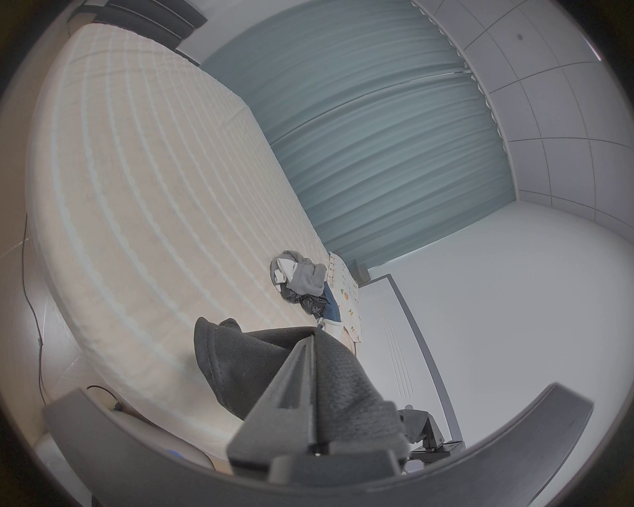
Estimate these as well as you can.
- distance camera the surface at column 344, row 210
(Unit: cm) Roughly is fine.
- The camera is 172 centimeters from the surface at column 344, row 210.
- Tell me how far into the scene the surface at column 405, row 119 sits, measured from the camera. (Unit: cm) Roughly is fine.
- Estimated at 130 centimeters.
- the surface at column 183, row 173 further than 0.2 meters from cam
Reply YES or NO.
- YES
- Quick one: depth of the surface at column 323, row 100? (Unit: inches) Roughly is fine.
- Close to 52 inches.
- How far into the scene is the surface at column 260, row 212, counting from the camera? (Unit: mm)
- Around 691 millimeters.
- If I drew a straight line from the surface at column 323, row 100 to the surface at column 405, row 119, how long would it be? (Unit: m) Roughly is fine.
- About 0.83 meters.
